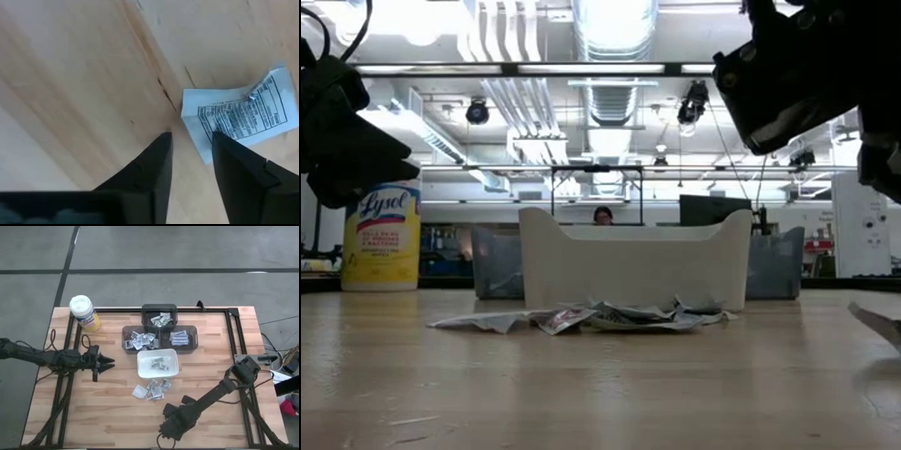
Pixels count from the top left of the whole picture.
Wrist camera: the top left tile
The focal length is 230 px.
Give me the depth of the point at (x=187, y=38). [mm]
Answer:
84 mm
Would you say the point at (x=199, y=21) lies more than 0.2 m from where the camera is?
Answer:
no
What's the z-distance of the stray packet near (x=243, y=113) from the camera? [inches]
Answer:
3.6 in
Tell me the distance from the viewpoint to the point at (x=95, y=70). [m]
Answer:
0.089 m
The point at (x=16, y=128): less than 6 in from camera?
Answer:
yes
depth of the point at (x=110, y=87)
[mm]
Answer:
92 mm
